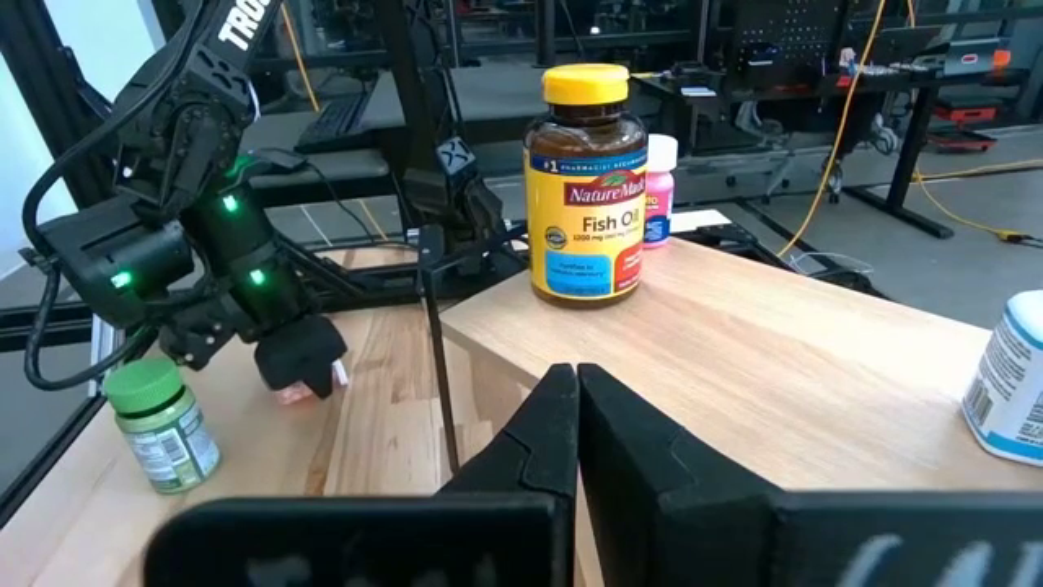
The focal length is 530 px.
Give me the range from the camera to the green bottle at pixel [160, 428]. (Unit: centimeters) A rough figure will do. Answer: 38 cm, roughly.
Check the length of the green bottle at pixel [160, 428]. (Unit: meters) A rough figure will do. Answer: Around 0.10 m long.
